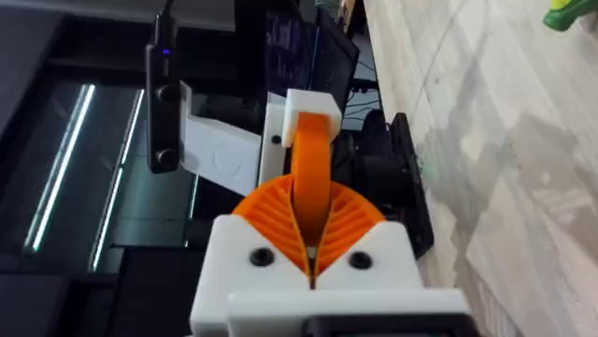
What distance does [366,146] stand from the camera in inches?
73.47

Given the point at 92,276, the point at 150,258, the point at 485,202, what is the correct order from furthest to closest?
the point at 92,276 → the point at 150,258 → the point at 485,202

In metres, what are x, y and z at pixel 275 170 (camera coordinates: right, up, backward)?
(-0.023, -0.006, -0.284)

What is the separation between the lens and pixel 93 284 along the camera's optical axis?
2.08 metres

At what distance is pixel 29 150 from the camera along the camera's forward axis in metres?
2.64

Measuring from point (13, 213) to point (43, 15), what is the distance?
67.39 inches

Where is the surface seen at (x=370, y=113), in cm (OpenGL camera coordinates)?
(38.0, 28.1, -193.3)

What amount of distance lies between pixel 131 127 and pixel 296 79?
2.42m

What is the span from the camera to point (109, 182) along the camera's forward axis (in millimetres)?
2865

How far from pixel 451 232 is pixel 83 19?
145.38 inches

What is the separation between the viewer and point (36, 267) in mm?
2498

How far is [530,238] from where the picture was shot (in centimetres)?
24.5

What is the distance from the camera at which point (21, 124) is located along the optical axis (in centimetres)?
266.4

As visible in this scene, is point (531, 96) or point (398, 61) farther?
point (398, 61)

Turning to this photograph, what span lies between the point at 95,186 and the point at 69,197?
0.20 m

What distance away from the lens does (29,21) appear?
9.461 ft

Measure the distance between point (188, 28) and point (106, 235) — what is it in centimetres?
195.8

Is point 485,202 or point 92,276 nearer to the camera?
point 485,202

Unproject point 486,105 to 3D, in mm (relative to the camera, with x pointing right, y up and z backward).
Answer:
(164, 52, -306)

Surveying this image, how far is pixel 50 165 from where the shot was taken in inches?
105.23

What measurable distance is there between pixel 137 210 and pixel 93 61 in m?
1.33

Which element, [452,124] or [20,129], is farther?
[20,129]

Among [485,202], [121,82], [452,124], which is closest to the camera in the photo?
[485,202]
